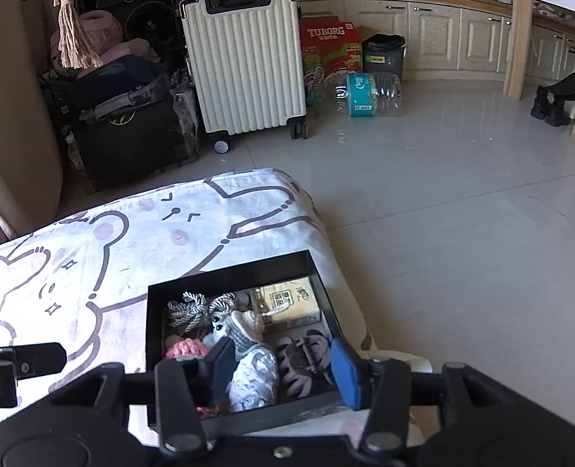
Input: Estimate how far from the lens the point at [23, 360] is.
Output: The point at [23, 360] sits about 13.1 cm away.
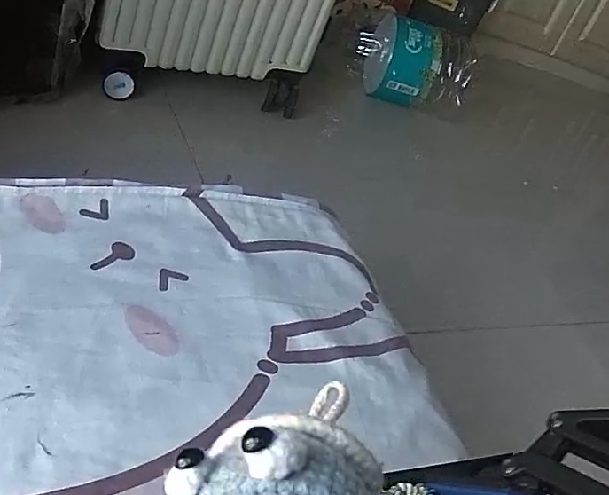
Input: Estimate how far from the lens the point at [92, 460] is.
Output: The point at [92, 460] sits about 34.9 cm away.
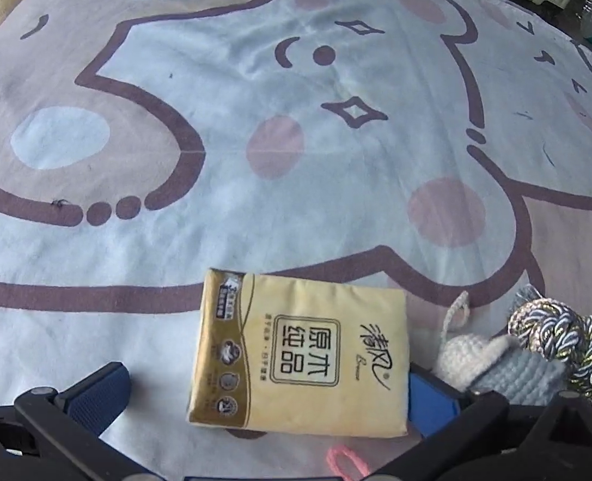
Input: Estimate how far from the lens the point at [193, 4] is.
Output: The point at [193, 4] sits about 26.0 cm away.
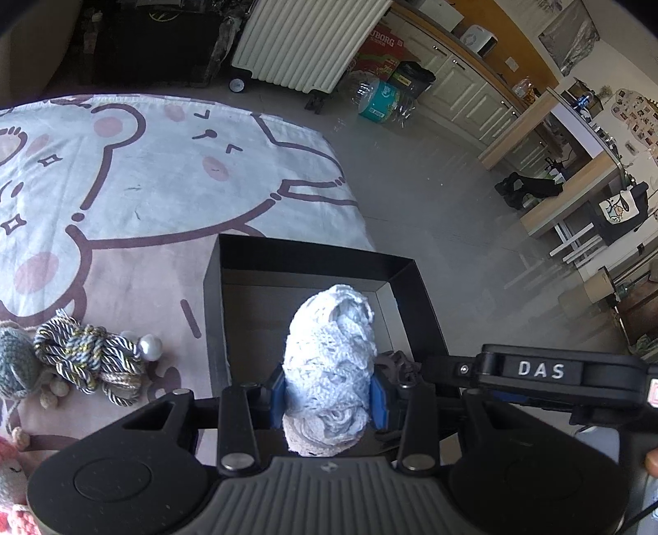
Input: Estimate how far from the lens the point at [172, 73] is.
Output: The point at [172, 73] sits about 57.6 cm away.
